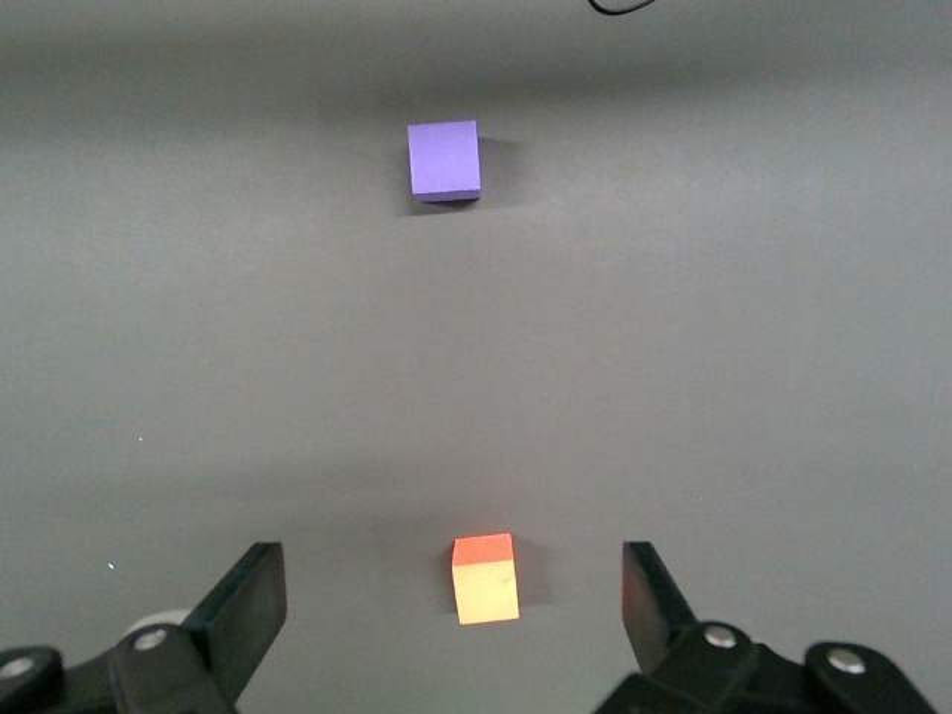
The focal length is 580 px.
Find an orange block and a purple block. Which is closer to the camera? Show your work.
Orange block: pixel (485, 582), depth ≈ 56.6 cm
Purple block: pixel (445, 159), depth ≈ 51.1 cm
Depths: 51.1 < 56.6
Closer: purple block
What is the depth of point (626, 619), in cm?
15.0
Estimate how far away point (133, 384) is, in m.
0.600
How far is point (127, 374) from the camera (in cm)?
59.9
